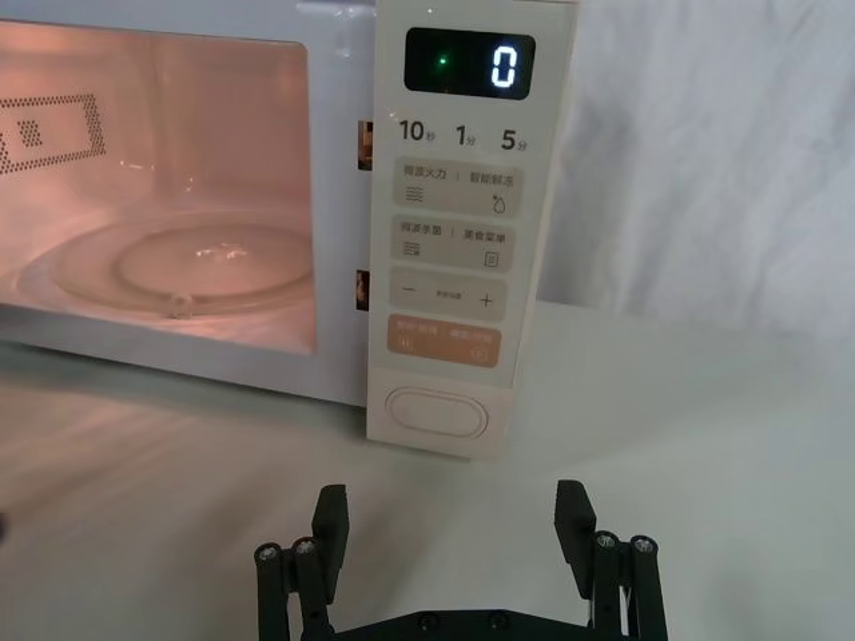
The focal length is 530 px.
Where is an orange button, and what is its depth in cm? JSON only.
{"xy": [444, 342], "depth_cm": 27.3}
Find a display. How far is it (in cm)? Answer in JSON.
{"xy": [469, 63], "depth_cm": 21.3}
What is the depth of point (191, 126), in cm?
56.3
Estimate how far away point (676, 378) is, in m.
0.425
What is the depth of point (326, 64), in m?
0.224
